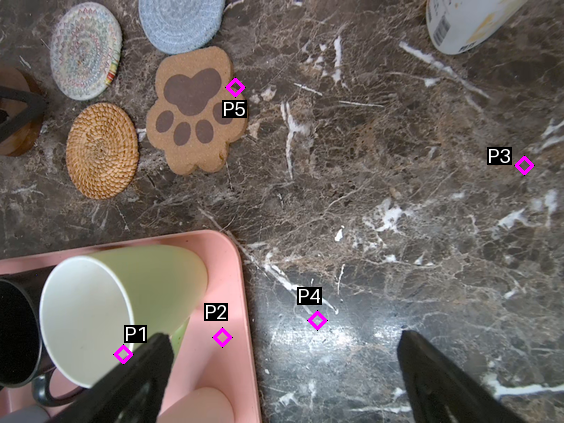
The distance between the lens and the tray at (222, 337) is 24.9 centimetres.
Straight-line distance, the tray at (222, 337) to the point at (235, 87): 24.3 centimetres.
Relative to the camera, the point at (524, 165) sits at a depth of 18.4 centimetres.
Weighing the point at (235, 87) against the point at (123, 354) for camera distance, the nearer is the point at (123, 354).
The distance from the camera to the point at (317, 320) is 22.7 centimetres.
